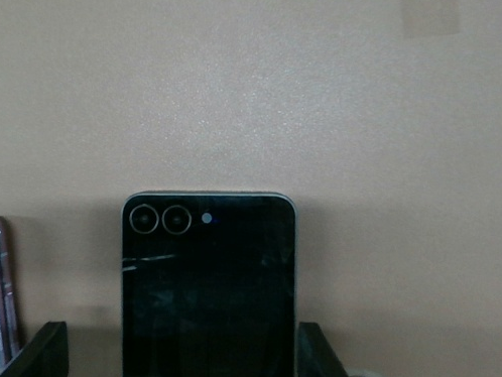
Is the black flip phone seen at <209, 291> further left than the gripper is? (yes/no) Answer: No.
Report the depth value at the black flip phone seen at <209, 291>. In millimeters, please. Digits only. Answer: 159
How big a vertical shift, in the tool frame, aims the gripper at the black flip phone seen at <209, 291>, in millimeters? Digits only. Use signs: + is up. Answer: 19
